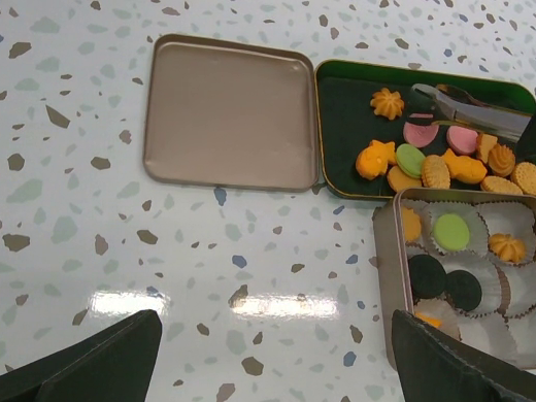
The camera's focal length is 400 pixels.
If you covered the right half of this photo with your hand, would most of the orange flower cookie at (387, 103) still be visible? No.
After a horizontal flip of this frame, like a selfie preview, where would the orange flower cookie appear: right or left? Left.
